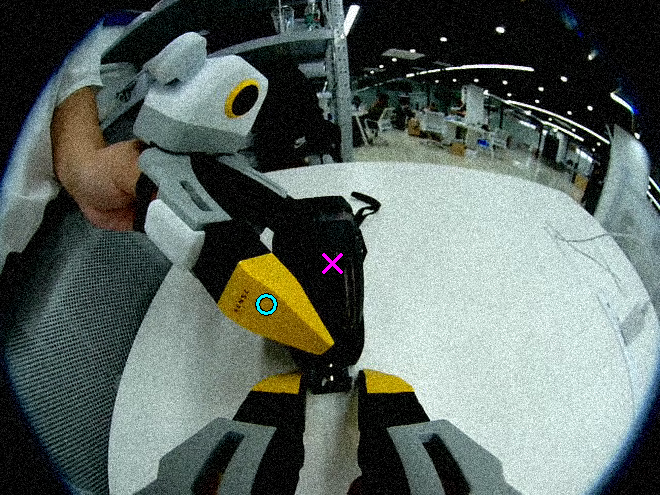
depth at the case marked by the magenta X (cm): 11
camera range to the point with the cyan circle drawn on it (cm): 8
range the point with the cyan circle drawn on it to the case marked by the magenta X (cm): 4
